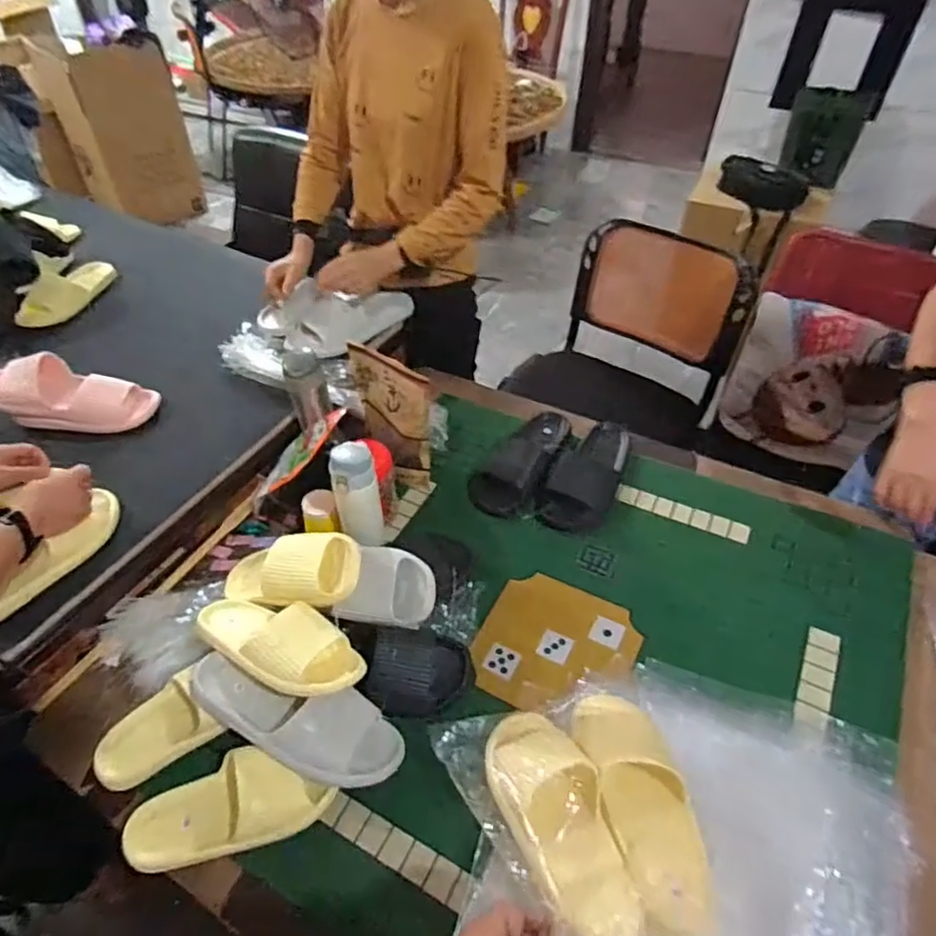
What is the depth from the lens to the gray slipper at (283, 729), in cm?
75.6
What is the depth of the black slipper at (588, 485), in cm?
110.2
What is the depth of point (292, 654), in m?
0.748
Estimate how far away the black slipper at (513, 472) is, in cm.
111.6
